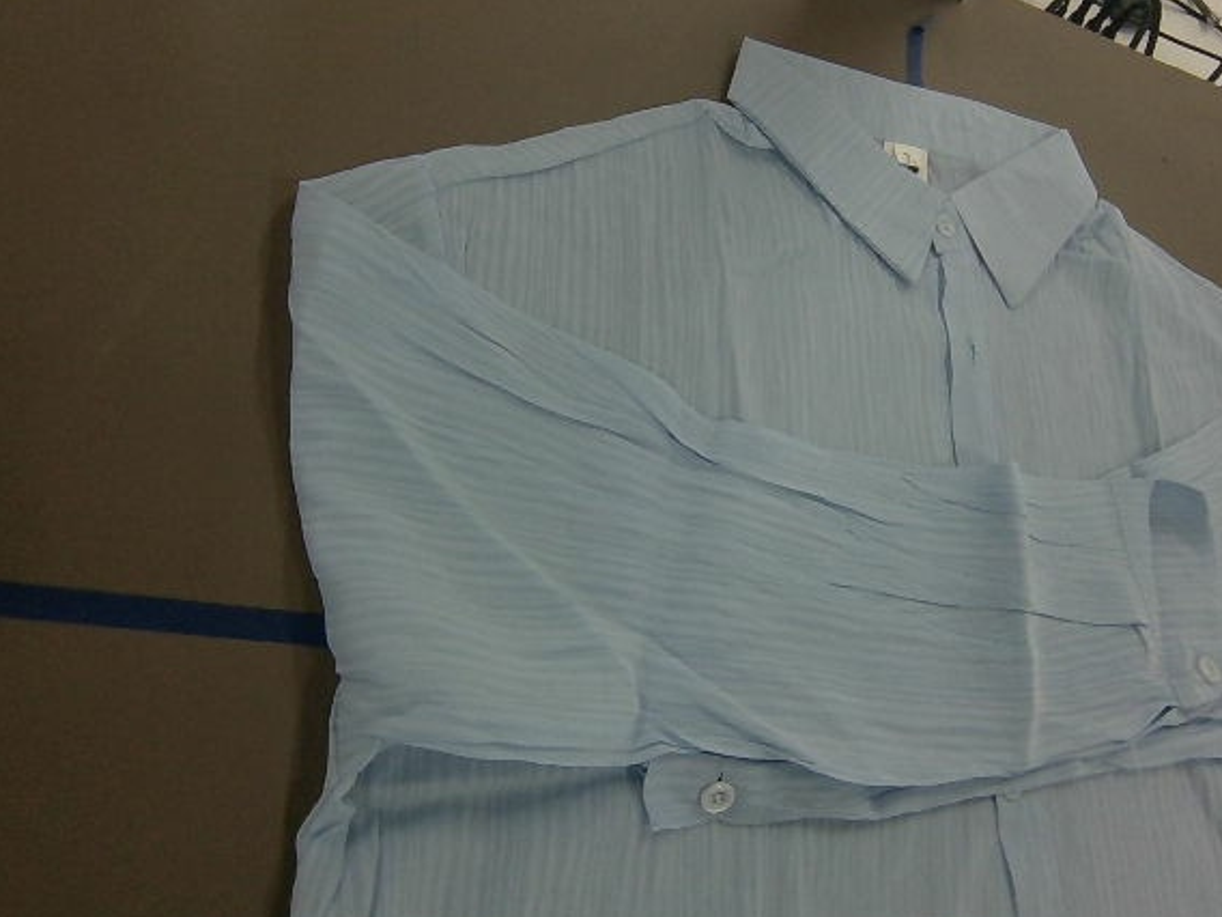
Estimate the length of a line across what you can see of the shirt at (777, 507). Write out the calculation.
Physical size ≈ 30.2 cm
Edge pixels: (684, 107), (849, 816)
Size in the image = √((849 - 684)² + (816 - 107)²) = 728 px
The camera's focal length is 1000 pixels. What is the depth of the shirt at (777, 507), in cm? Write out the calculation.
Distance = focal length · physical size / size in the image = 1000 · 30.2 / 728 = 41.5 cm
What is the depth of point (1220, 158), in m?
0.622
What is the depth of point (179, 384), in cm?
32.0
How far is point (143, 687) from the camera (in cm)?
28.8
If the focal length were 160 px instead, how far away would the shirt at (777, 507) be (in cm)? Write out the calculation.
Distance = focal length · physical size / size in the image = 160 · 30.2 / 728 = 6.6 cm
